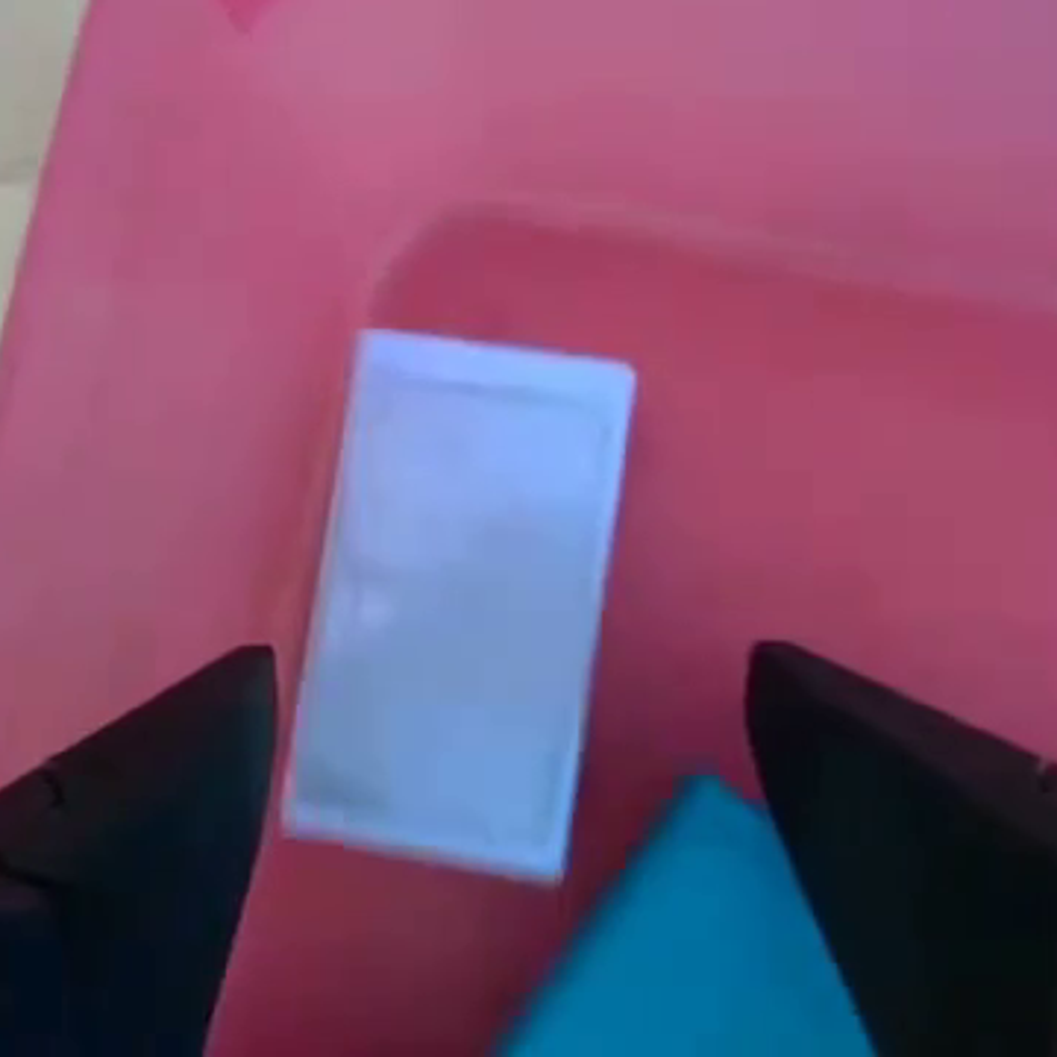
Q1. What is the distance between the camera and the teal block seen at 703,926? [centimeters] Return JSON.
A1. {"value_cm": 10.9}

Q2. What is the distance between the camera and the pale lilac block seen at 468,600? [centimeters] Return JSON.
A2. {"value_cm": 11.6}

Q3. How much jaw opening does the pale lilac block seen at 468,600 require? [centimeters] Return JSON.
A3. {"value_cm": 3.5}

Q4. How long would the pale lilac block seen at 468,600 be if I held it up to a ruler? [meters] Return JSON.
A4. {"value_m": 0.063}

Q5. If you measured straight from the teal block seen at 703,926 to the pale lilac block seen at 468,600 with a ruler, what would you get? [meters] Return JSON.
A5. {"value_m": 0.046}

